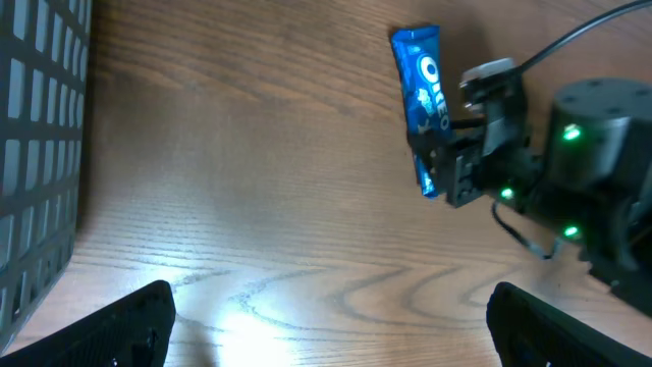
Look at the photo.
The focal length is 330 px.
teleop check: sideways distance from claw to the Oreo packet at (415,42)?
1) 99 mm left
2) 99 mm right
2)
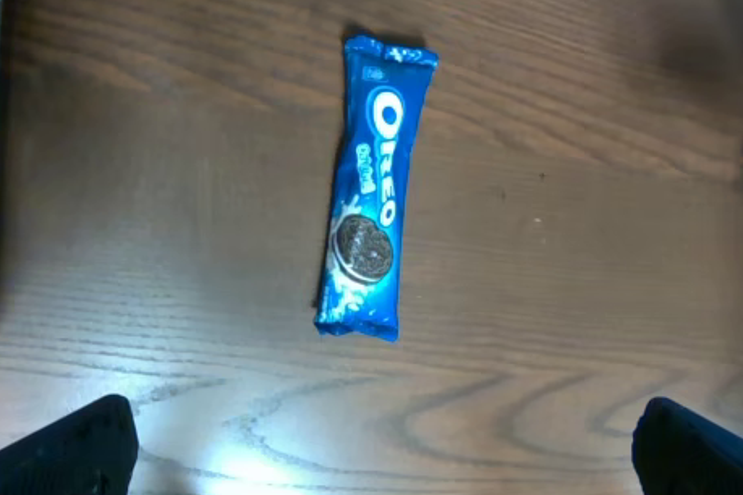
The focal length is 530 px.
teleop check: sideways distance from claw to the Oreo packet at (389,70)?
5 mm right
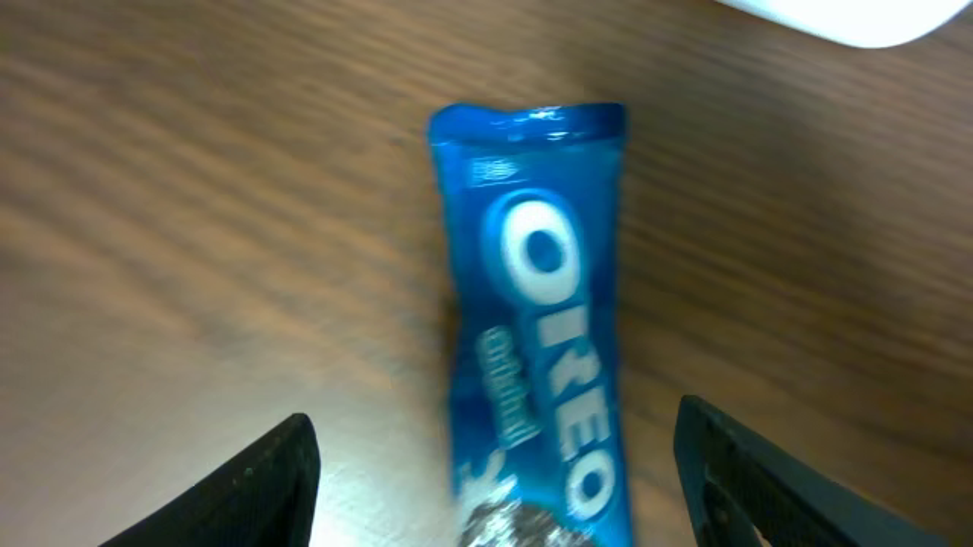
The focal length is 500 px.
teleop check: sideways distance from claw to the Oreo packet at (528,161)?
14 mm right
